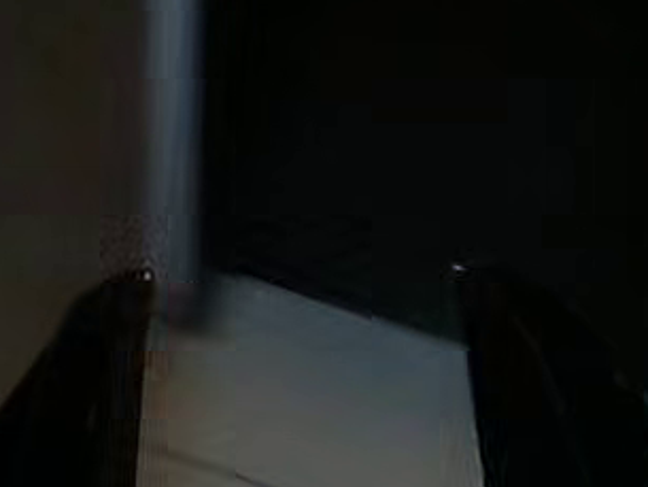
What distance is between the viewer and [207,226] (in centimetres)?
86.5

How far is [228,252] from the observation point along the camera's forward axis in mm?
871

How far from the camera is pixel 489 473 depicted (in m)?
0.095

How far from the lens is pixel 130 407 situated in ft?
0.293

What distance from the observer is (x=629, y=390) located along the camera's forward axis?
8.5 centimetres

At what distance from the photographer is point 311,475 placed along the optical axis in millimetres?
910
